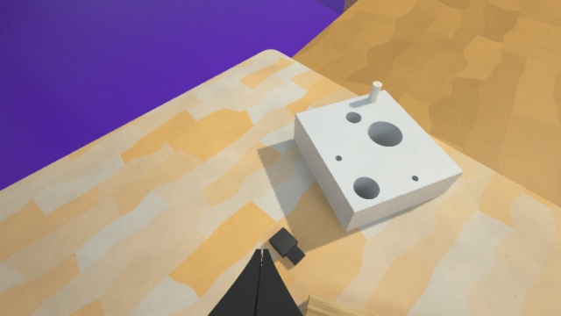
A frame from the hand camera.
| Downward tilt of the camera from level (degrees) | 52 |
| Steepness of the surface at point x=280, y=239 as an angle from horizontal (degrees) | 1 |
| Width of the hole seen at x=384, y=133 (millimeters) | 34 |
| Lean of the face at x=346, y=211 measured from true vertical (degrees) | 0 |
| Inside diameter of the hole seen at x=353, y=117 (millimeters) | 17 |
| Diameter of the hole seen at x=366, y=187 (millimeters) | 22 |
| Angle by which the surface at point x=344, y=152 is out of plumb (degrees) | 89 |
